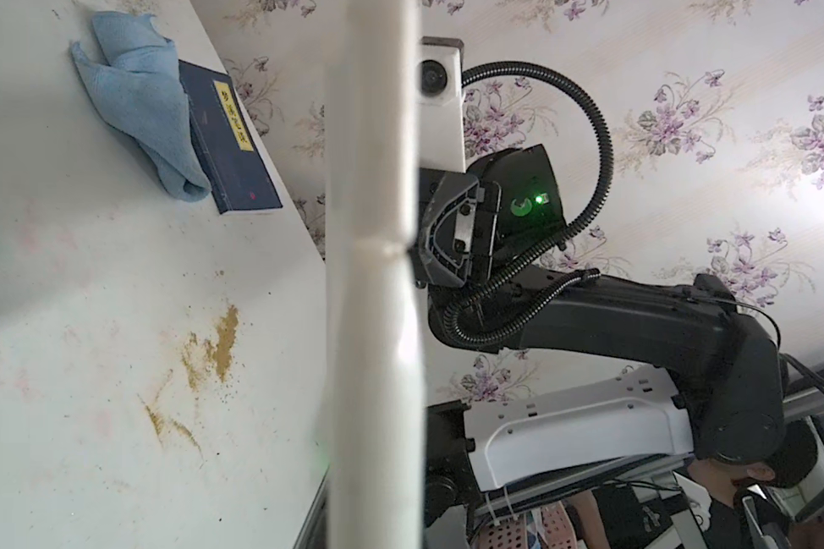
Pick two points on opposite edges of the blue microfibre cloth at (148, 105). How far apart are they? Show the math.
Actual size ≈ 7.5 cm
Opposite edges: (109, 124), (183, 90)
Apparent size = √((183 - 109)² + (124 - 90)²) = 81 px
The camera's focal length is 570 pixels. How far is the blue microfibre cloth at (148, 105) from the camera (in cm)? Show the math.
Distance from the camera = focal length × actual size / apparent size = 570 × 7.5 / 81 = 52.8 cm
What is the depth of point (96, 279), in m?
0.423
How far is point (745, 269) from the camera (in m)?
0.791
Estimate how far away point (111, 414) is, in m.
0.383
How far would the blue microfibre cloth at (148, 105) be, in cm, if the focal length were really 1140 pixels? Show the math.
Distance from the camera = focal length × actual size / apparent size = 1140 × 7.5 / 81 = 105.6 cm
